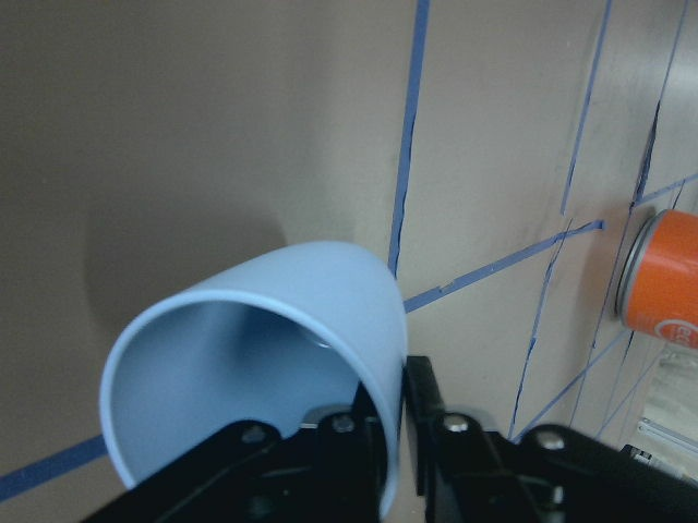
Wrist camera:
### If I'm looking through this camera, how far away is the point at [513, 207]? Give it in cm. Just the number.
37.7

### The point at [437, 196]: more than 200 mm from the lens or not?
yep

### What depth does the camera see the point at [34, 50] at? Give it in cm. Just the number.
13.3

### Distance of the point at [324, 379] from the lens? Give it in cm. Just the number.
21.9

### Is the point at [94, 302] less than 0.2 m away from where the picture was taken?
yep

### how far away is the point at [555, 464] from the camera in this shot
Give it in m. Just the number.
0.102

